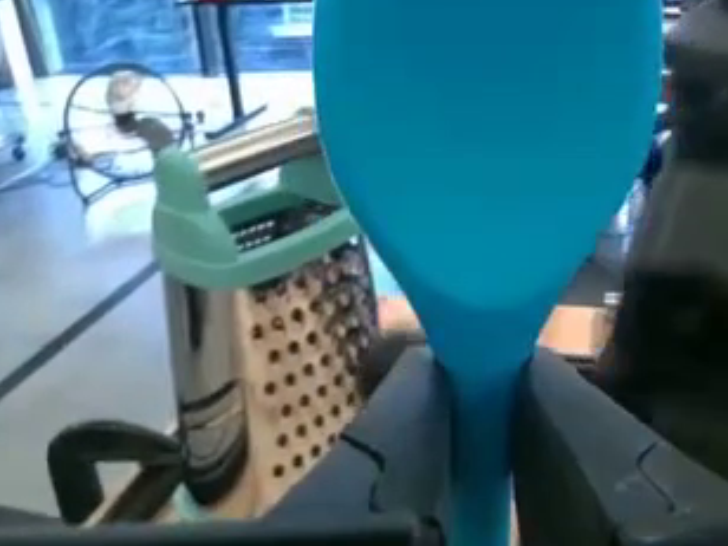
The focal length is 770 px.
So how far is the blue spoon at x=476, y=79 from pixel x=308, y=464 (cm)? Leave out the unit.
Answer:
38.8
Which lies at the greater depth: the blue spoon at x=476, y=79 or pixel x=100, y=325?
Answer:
pixel x=100, y=325
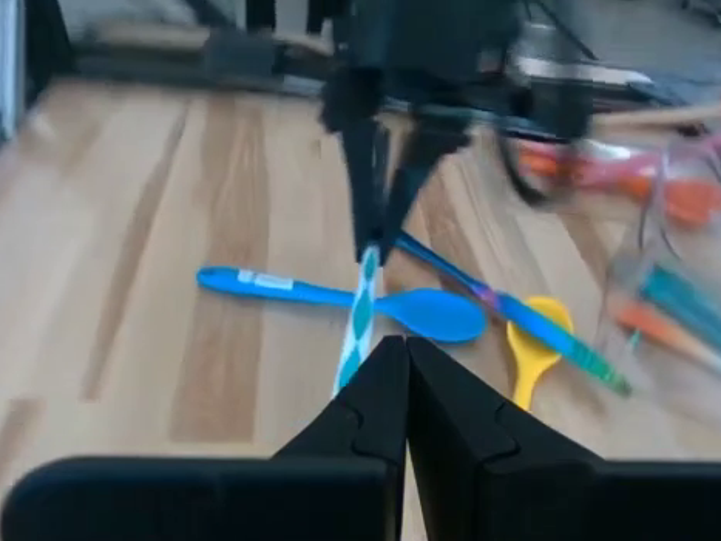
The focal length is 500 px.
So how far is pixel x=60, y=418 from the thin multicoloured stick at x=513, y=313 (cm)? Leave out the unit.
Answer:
28.6
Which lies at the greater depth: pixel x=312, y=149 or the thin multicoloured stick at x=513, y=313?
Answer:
pixel x=312, y=149
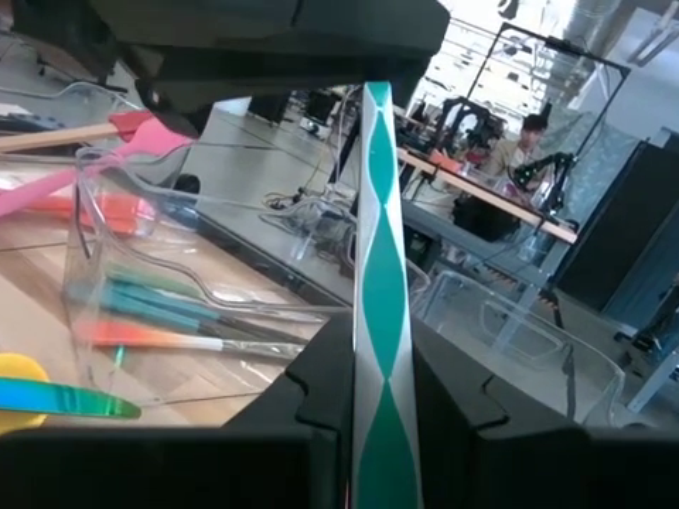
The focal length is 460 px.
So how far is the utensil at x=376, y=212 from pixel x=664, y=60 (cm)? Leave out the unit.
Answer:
493.1
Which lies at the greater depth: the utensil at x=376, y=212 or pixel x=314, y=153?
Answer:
pixel x=314, y=153
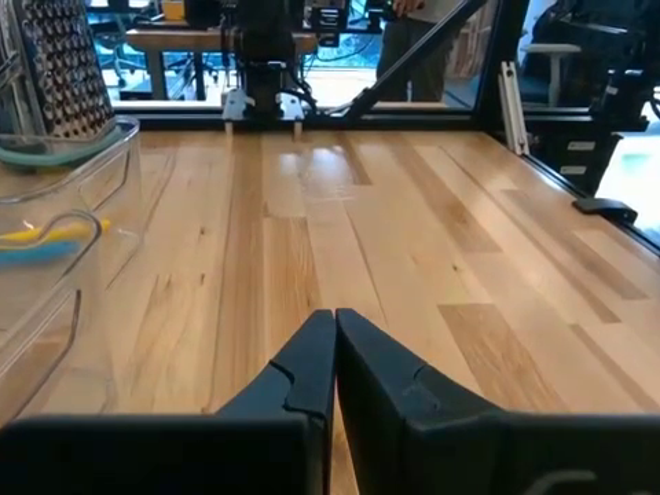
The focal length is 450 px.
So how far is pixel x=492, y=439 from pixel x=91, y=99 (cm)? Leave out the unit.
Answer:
62.0
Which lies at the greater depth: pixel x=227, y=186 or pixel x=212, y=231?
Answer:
pixel x=227, y=186
